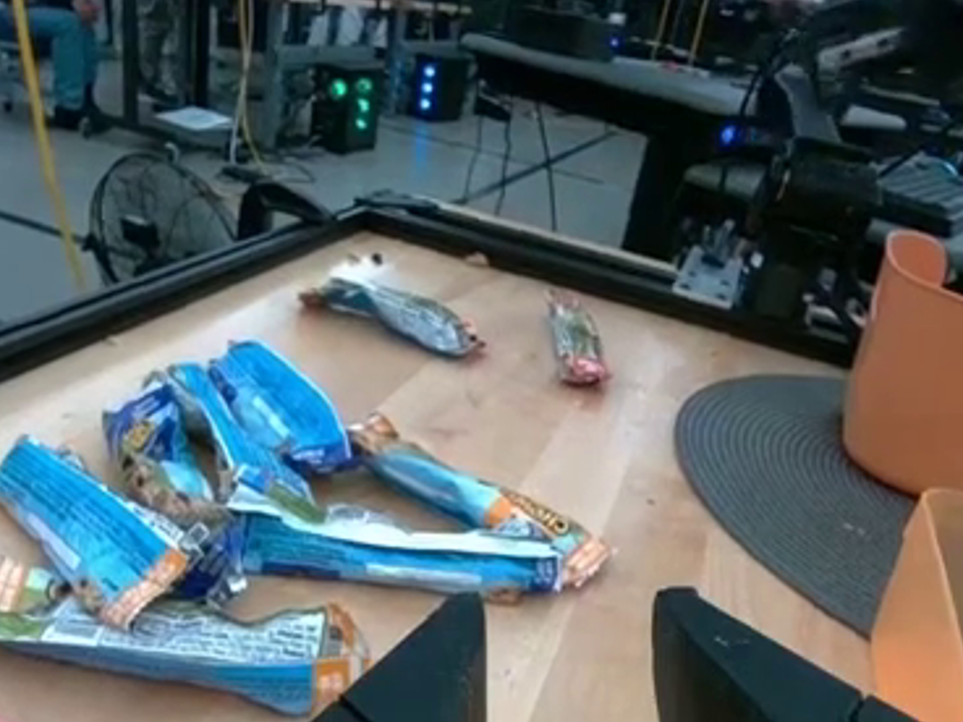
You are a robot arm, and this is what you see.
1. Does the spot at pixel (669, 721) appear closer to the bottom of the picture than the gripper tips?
yes
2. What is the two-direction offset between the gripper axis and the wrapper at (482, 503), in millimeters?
left 12 mm, down 81 mm
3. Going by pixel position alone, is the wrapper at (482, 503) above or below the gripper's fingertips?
above
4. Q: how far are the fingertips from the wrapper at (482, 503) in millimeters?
about 252 mm
